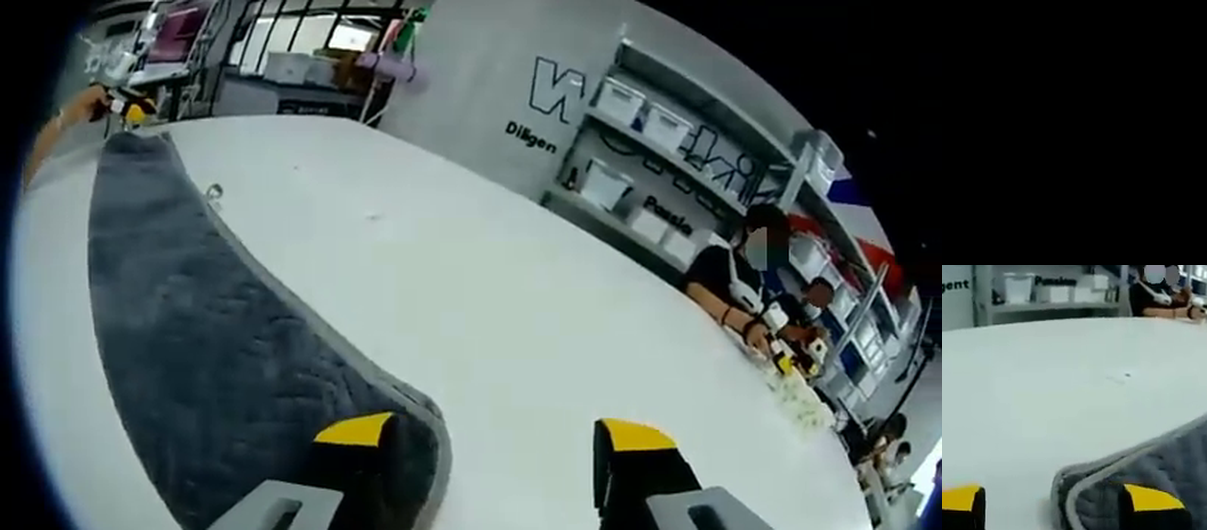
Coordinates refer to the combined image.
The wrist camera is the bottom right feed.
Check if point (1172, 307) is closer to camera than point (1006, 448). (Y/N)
N
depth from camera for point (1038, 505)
0.6 feet
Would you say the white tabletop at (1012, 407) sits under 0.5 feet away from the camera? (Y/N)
N
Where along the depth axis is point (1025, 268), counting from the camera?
7.8 feet
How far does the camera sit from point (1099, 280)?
7.7 feet
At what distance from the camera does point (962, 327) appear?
7.4 feet
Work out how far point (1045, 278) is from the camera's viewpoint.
8.4 feet
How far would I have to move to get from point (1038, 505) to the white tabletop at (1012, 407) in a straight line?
0.6 feet
